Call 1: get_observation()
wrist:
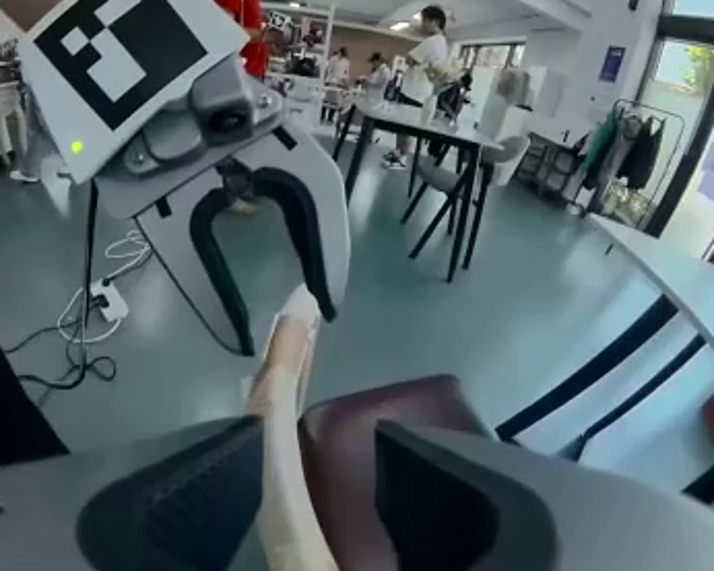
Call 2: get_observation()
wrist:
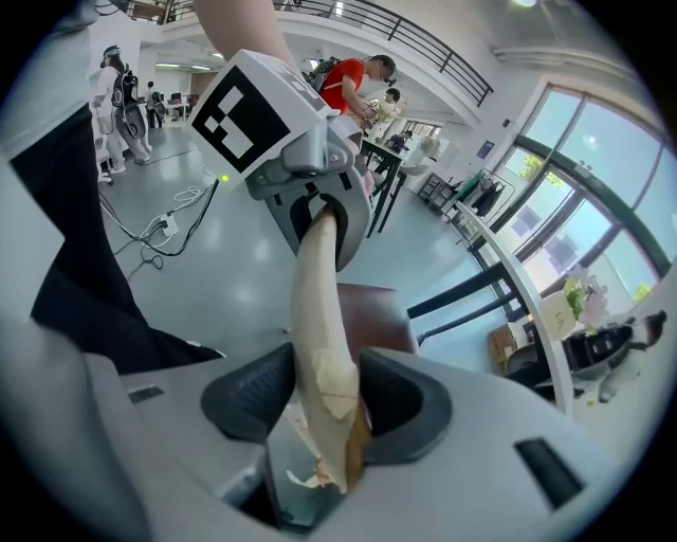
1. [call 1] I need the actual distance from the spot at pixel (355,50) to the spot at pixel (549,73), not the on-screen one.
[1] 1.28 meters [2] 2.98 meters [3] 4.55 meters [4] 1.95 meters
2
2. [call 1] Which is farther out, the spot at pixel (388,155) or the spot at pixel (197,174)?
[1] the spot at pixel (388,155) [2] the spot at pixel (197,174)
1
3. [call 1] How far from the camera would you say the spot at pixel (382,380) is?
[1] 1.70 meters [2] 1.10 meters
2
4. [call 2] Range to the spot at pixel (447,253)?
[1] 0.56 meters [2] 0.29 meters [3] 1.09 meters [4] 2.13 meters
4
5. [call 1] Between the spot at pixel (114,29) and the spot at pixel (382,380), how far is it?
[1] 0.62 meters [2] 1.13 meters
2
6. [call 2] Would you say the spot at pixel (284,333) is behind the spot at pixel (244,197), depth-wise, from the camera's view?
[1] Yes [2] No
2
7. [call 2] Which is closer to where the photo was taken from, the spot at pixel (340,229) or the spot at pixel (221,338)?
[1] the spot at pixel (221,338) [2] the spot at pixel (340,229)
2
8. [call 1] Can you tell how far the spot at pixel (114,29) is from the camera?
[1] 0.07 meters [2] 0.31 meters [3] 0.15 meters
1
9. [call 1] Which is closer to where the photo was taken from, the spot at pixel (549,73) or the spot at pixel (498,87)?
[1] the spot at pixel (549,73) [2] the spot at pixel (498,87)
1
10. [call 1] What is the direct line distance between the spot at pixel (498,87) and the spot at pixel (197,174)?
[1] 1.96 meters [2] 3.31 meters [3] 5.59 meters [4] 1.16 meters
3
